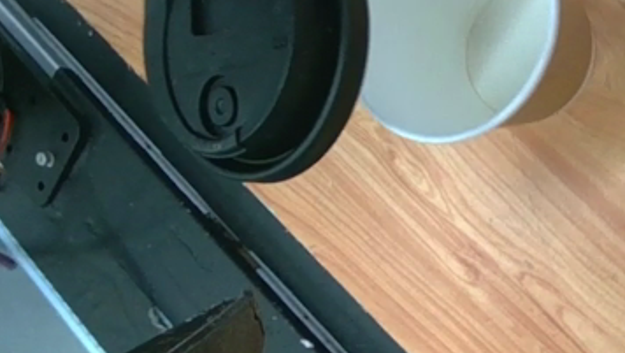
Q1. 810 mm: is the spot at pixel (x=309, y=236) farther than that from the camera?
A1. No

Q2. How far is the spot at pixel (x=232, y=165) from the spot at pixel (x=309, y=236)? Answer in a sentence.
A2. Measured in 3D, the distance from the spot at pixel (x=232, y=165) to the spot at pixel (x=309, y=236) is 180 mm.

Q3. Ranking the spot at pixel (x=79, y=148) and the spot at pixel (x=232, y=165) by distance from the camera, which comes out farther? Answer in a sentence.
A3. Between the spot at pixel (x=79, y=148) and the spot at pixel (x=232, y=165), the more distant from the lens is the spot at pixel (x=79, y=148).

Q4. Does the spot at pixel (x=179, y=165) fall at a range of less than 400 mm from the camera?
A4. No

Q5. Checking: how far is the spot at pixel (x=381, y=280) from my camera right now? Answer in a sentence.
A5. The spot at pixel (x=381, y=280) appears at a camera distance of 397 mm.

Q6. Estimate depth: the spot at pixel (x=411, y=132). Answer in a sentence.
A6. The spot at pixel (x=411, y=132) is at a depth of 280 mm.

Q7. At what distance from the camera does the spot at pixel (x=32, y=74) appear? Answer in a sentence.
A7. The camera sees the spot at pixel (x=32, y=74) at a depth of 545 mm.

